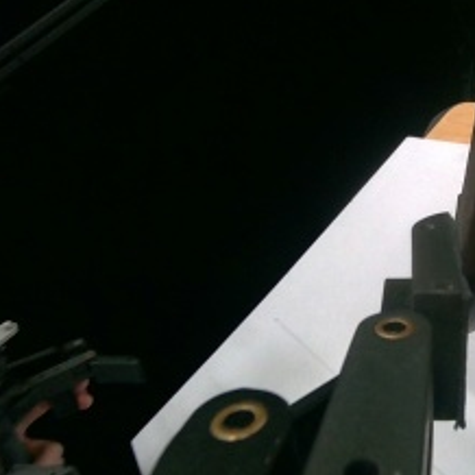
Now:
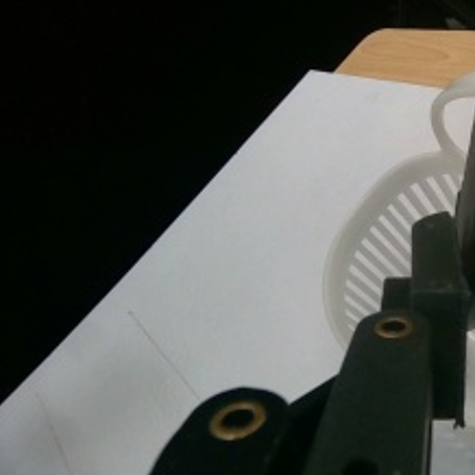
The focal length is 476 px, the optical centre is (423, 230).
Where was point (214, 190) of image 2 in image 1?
[336, 229]
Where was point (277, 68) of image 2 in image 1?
[366, 131]
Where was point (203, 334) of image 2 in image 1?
[336, 332]
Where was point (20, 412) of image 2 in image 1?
[200, 390]
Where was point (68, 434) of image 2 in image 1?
hidden
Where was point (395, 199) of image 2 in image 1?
out of view
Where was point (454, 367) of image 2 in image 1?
on the gripper
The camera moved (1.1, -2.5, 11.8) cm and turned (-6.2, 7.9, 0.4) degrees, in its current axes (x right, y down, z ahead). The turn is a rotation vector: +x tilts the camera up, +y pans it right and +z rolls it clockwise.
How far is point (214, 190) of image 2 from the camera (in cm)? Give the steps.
Match in image 1: (336, 229)
Lens distortion: small
Without the rotation = (336, 229) rotated by (6.2, -7.9, -0.4) degrees = (265, 177)
Disparity in x = 265 - 214 = 51 px
Pixels from centre = 265 - 423 = -158 px
Depth = (focal length * move right - pixels from centre * move ahead) / disparity = (476 * 1.1 - (-158) * 11.8) / 51 = (523.6 - (-1864.4)) / 51 = 2388 / 51 = 46.8 cm
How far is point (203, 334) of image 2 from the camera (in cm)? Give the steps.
Match in image 1: (336, 332)
Lens distortion: small
Without the rotation = (336, 332) rotated by (6.2, -7.9, -0.4) degrees = (269, 283)
Disparity in x = 269 - 203 = 66 px
Pixels from centre = 269 - 423 = -154 px
Depth = (focal length * move right - pixels from centre * move ahead) / disparity = (476 * 1.1 - (-154) * 11.8) / 66 = (523.6 - (-1817.2)) / 66 = 2340.8 / 66 = 35.5 cm
